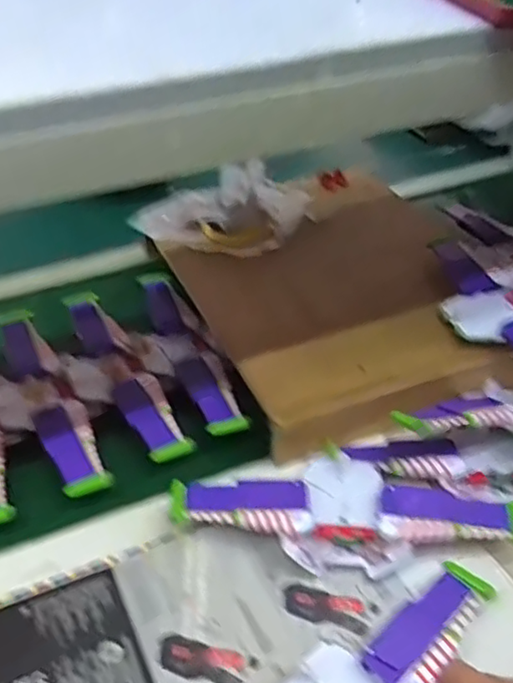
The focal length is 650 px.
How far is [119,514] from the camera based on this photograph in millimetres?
561

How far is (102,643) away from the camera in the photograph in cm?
47.0

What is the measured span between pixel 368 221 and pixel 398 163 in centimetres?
53.0

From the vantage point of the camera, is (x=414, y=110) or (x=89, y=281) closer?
(x=89, y=281)

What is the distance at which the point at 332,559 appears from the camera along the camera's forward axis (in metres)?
0.530

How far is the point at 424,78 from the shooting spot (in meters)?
1.116

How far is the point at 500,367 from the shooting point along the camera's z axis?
66.9 centimetres

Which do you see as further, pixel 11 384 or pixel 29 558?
pixel 11 384

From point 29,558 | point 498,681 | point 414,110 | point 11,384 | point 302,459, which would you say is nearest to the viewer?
point 498,681

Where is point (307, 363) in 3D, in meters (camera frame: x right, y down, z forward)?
(0.048, 0.023, 0.630)

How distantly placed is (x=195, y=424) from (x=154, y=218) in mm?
324

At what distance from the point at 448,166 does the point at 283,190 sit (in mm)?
462

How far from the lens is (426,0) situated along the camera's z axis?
0.524m

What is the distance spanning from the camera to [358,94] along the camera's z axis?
1238mm

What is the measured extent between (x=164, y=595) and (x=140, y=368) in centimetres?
26.5

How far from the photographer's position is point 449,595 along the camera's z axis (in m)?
0.479

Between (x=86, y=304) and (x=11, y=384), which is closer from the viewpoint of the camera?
(x=11, y=384)

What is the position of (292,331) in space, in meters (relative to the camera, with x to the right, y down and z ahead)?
(0.036, -0.008, 0.670)

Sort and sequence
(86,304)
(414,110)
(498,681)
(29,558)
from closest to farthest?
(498,681), (29,558), (86,304), (414,110)

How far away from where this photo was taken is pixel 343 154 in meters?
1.372

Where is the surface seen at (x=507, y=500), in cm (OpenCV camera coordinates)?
(21.9, 14.1, 57.1)

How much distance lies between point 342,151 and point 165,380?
0.846 m

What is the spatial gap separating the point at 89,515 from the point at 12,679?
14.9 cm
